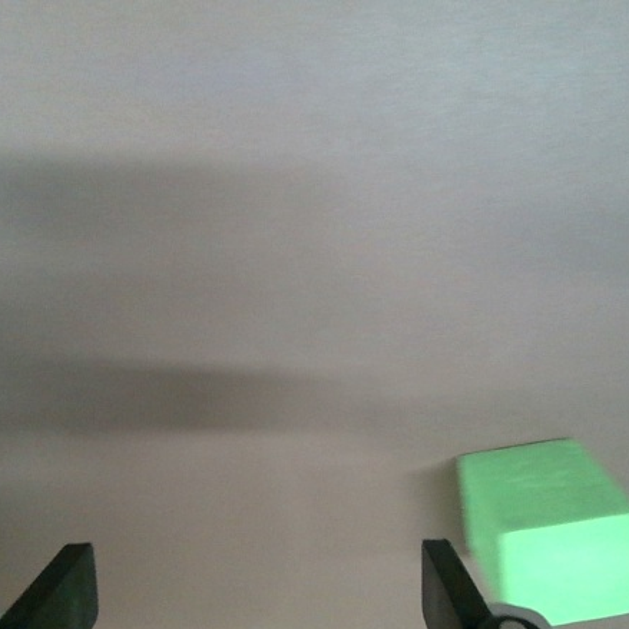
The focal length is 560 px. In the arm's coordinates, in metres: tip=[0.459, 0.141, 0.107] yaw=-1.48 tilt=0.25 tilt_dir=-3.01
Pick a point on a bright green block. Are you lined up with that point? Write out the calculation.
Bright green block: at (553, 529)
Spot straight below the gripper: (269, 385)
Error right in the picture ≈ 0.122 m
Error up in the picture ≈ -0.045 m
Picture right, in the arm's axes = (cos(yaw), sin(yaw)) = (cos(-1.48), sin(-1.48)) = (0.091, -0.996)
Picture up, in the arm's axes = (-sin(yaw), cos(yaw)) = (0.996, 0.091)
Move = error right * picture right + error up * picture up = 0.122 * (0.091, -0.996) + (-0.045) * (0.996, 0.091) = (-0.034, -0.126) m
New position = tip + move = (0.459, 0.141) + (-0.034, -0.126) = (0.425, 0.015) m
Length of the move = sqrt((-0.034)^2 + (-0.126)^2) = 0.131 m
Lined up (within 0.02 m)? 0.131 >= 0.02, so no
